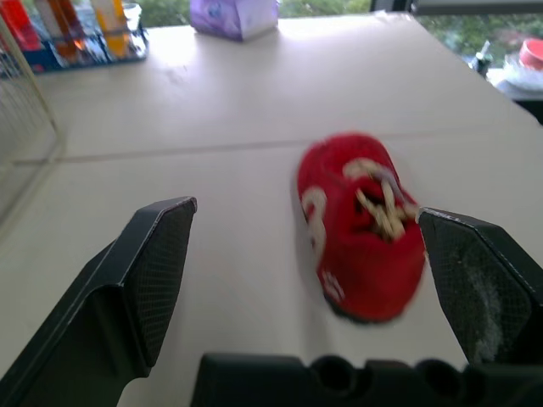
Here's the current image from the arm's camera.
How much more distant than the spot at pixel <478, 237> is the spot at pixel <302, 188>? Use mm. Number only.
172
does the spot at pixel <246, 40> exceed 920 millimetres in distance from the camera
nope
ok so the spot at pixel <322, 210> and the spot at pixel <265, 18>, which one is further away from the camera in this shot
spot at pixel <265, 18>
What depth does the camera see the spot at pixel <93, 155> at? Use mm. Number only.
316
